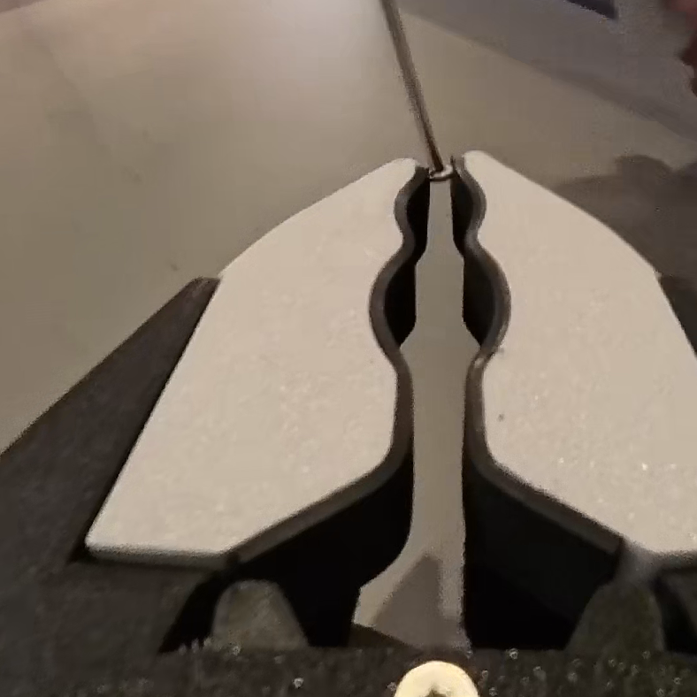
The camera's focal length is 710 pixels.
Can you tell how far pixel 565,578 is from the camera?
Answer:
Approximately 7.2 cm.
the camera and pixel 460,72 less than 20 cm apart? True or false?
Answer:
False.
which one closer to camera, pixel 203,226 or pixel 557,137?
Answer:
Pixel 203,226.
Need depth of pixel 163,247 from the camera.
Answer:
Approximately 24.7 cm.
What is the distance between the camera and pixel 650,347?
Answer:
Approximately 8.1 cm.
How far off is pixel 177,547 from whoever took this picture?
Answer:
Approximately 7.0 cm.
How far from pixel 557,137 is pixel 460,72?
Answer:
Approximately 6.3 cm.
